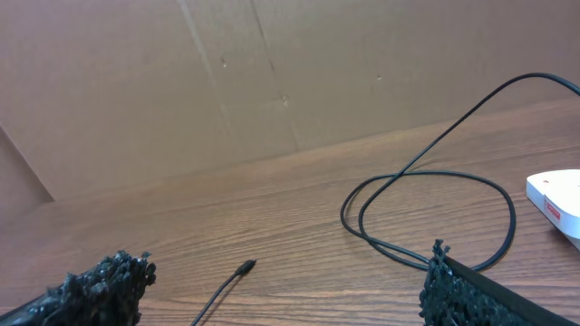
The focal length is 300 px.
Q1. Depth reading at the spot at pixel 215,160? Use inches.
A1. roughly 29in

Q2. Range to the spot at pixel 116,263? Use inches.
A2. roughly 3in

Q3. Estimate how far the spot at pixel 201,233 lies from the spot at pixel 203,80 in the physical scene. Use inches.
A3. roughly 13in

